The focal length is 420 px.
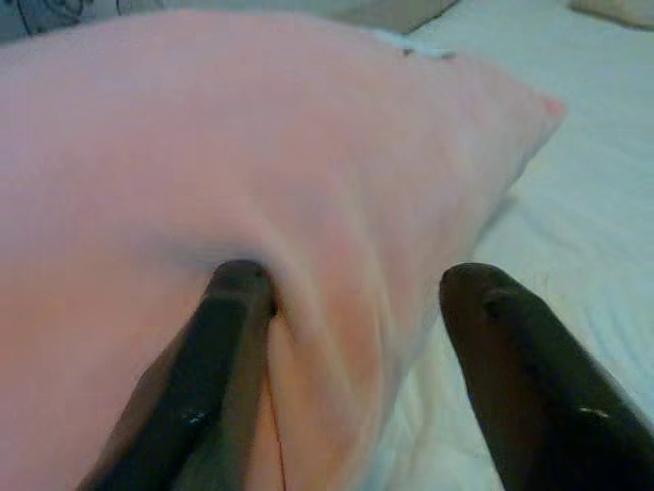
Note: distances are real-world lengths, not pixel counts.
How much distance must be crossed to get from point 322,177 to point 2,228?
8.4cm

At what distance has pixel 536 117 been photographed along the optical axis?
292mm

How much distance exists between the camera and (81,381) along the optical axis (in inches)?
3.39

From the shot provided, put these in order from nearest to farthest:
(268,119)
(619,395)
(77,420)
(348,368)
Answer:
1. (619,395)
2. (77,420)
3. (348,368)
4. (268,119)

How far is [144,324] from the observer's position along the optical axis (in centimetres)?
9.6

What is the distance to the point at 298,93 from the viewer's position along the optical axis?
15.5 centimetres

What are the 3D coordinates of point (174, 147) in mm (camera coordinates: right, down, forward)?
(-43, -26, 116)

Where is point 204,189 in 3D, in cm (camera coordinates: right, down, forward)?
(-3.2, -1.3, 10.9)

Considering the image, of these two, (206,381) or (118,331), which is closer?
(206,381)

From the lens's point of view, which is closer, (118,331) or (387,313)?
(118,331)

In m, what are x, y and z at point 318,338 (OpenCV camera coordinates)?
(-0.002, 0.023, 0.099)

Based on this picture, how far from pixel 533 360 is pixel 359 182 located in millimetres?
87

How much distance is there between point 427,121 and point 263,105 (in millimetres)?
89

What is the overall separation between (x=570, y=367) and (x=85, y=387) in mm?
91

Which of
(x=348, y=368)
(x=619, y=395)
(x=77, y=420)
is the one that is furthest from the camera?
(x=348, y=368)

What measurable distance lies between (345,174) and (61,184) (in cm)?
8.1

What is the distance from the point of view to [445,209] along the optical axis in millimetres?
174

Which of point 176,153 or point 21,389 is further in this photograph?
point 176,153

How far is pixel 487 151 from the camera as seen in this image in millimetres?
225

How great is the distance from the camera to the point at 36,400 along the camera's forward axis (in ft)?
0.270

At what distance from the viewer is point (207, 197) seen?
4.24 inches

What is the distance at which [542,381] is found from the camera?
61mm

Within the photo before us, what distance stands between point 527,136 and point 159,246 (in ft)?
0.854
